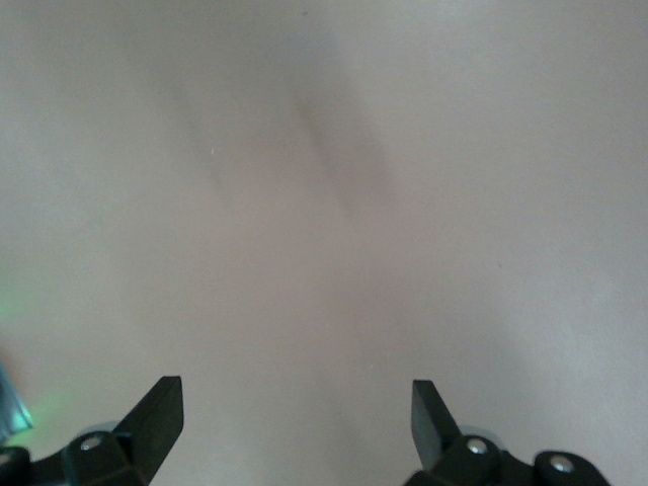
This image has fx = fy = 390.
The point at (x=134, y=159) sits 13 inches from the camera.
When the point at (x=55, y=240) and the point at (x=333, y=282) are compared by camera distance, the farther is the point at (x=55, y=240).
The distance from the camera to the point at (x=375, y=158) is 11 inches.
